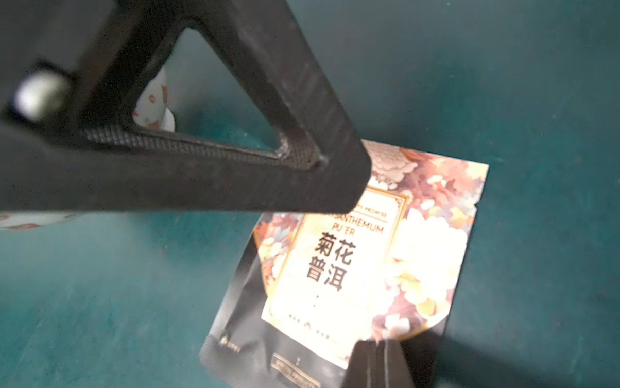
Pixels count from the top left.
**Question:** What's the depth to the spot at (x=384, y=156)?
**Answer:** 12 cm.

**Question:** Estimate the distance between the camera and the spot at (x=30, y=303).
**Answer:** 23 cm.

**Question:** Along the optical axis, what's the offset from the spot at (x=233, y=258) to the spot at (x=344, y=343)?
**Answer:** -4 cm.

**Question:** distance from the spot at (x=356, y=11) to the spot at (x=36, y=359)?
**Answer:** 23 cm.

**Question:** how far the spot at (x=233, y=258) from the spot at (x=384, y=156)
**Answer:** 7 cm.

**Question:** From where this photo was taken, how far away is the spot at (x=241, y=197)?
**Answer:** 8 cm.

